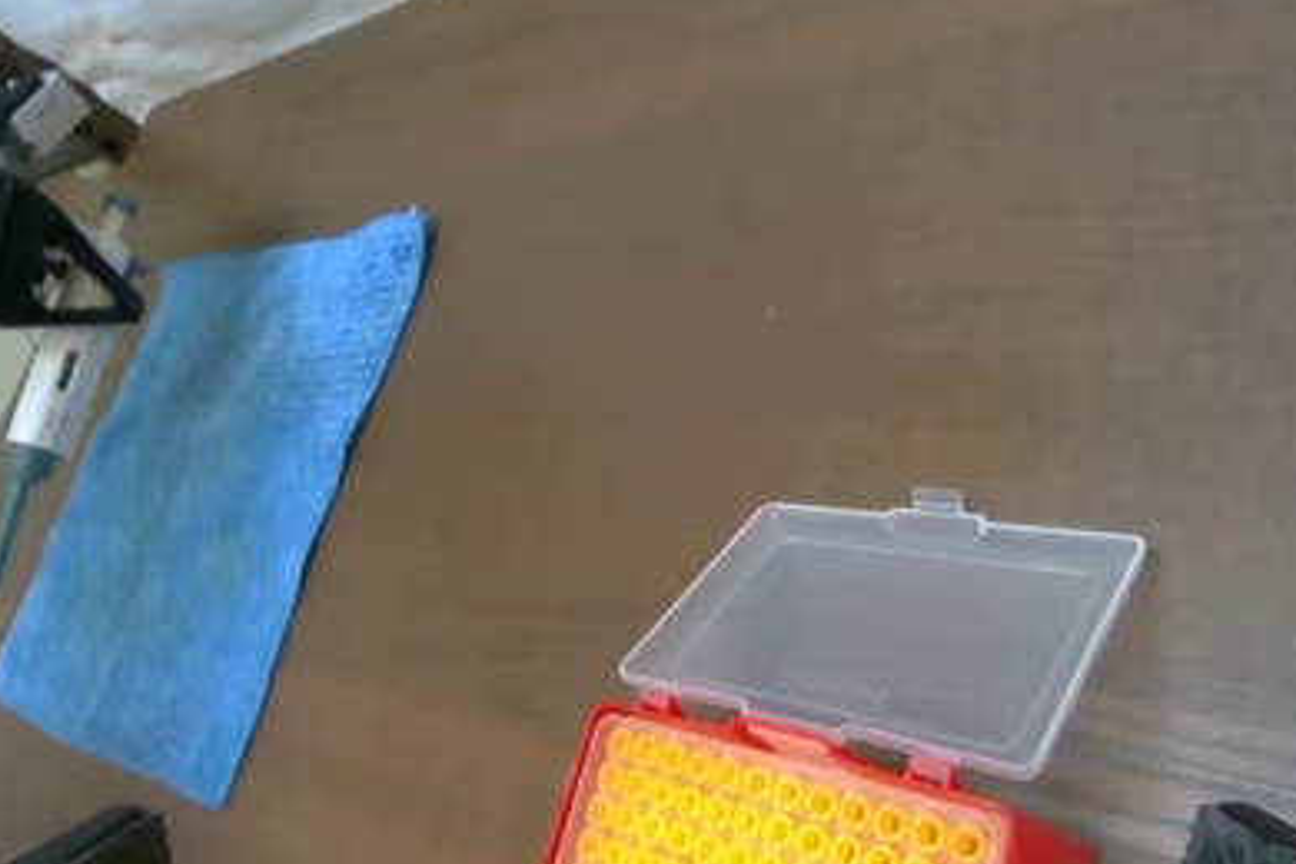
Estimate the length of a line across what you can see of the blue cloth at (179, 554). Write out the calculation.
Real size ≈ 30.5 cm
Edge pixels: (101, 757), (298, 245)
Size in the image = √((298 - 101)² + (757 - 245)²) = 549 px
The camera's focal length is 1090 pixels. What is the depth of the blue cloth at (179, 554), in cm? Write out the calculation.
Distance = focal length × real size / size in the image = 1090 × 30.5 / 549 = 60.6 cm
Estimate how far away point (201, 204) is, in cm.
77.1
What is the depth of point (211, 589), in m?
0.559
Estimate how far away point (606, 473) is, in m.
0.423
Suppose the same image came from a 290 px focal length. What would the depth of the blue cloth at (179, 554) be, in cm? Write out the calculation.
Distance = focal length × real size / size in the image = 290 × 30.5 / 549 = 16.1 cm
